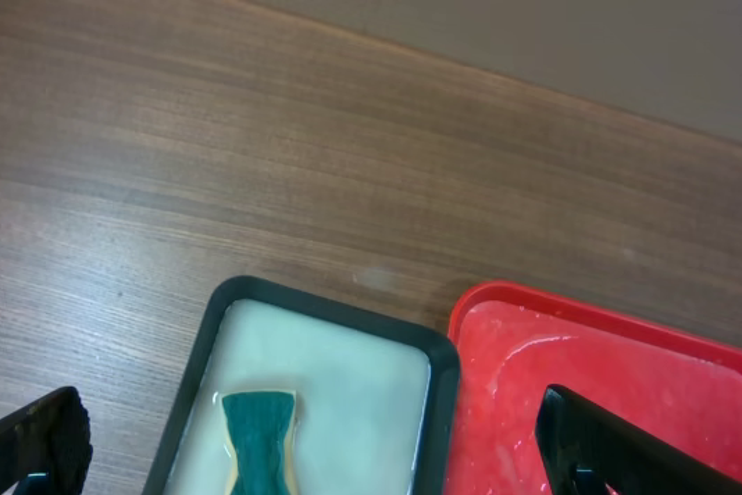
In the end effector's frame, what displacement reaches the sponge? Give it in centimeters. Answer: left by 3.6, then down by 16.0, then forward by 15.6
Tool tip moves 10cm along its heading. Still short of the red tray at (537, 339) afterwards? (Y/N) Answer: Y
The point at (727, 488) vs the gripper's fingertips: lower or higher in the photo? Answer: lower
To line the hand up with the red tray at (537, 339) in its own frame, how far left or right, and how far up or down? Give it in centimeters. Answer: right by 18.8, then down by 16.0
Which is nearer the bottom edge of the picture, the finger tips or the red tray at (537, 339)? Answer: the finger tips
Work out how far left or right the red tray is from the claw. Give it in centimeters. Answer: right by 18.8
